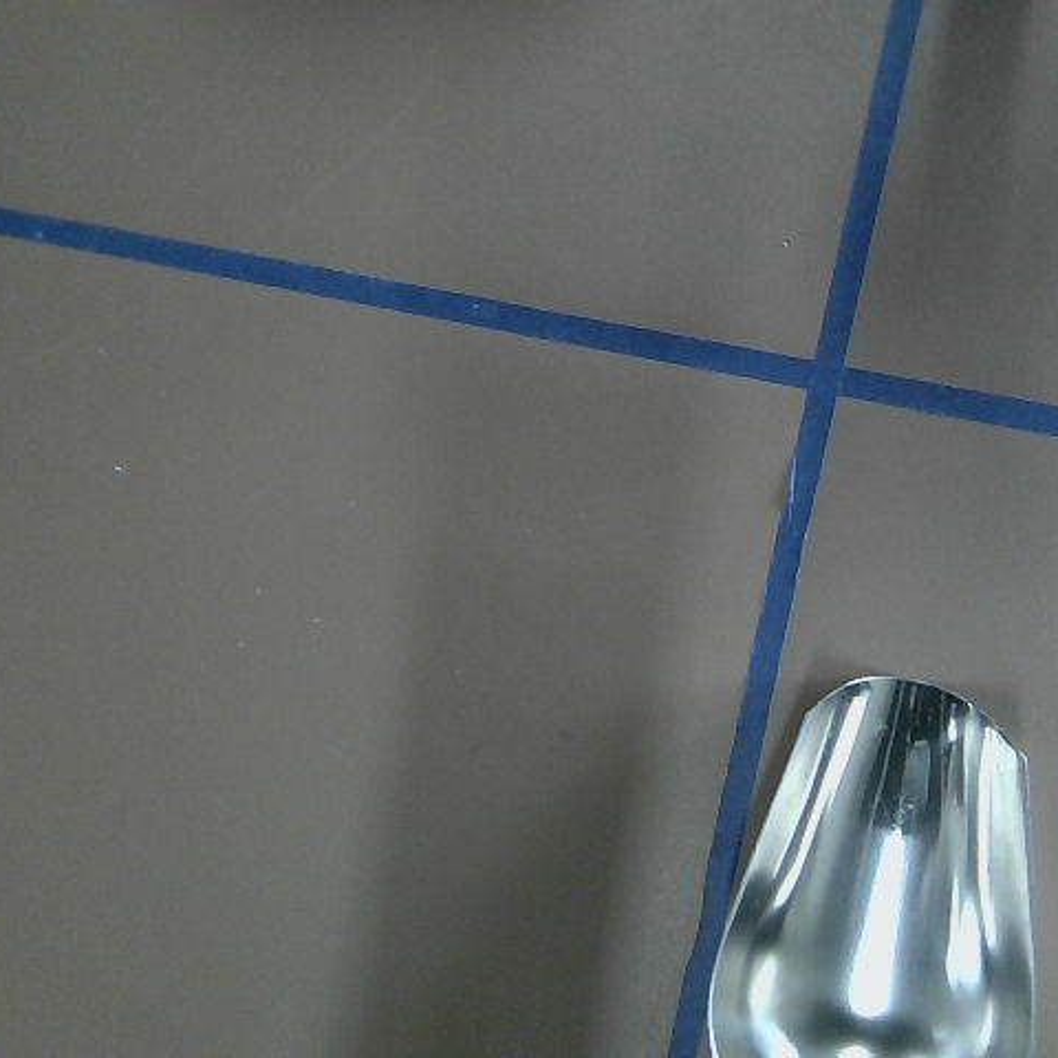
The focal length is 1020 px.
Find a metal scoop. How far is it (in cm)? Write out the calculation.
Pixel: (876, 942)
Opposite edges: (748, 867), (1026, 867)
Span in the image = 1026 − 748 = 278 px
Real span ≈ 8.8 cm
Distance = focal length × real span / span in the image = 1020 × 8.8 / 278 = 32.3 cm
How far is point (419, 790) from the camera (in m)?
0.360
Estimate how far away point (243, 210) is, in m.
0.361
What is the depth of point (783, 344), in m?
0.344
